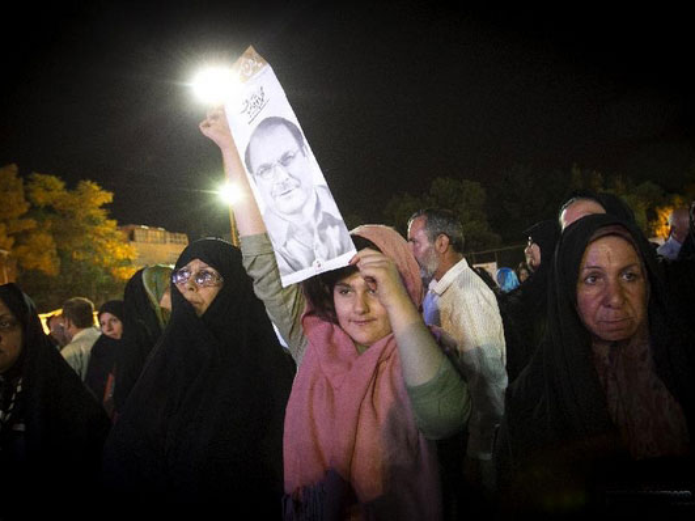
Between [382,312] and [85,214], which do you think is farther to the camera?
[85,214]

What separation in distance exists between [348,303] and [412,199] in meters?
42.0

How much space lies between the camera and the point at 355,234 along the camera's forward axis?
203cm

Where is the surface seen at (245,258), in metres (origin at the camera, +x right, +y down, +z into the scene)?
(-0.50, -0.01, 2.36)

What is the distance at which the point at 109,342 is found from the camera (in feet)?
16.1

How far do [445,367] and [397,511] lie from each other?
1.87ft

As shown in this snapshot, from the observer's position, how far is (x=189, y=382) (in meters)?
2.45

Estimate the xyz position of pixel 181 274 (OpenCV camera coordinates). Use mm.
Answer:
(-922, 76, 2687)

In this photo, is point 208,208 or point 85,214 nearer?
point 208,208

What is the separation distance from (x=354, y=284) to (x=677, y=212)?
5.16m

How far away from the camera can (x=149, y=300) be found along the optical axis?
3.57m

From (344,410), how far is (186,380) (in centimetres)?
99

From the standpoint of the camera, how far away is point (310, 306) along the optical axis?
217cm

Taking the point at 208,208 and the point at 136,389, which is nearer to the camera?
the point at 136,389

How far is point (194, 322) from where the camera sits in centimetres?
253

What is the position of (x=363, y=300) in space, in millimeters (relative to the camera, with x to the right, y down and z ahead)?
(63, 160, 1942)

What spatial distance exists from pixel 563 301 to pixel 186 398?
71.4 inches

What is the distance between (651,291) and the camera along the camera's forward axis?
1.89 m

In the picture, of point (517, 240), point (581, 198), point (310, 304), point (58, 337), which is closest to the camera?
point (310, 304)

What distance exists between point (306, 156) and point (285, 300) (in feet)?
2.73

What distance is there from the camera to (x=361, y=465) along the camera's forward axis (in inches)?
70.7

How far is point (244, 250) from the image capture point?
237cm

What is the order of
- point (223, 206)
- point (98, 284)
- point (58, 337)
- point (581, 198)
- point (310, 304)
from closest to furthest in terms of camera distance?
point (310, 304), point (581, 198), point (223, 206), point (58, 337), point (98, 284)
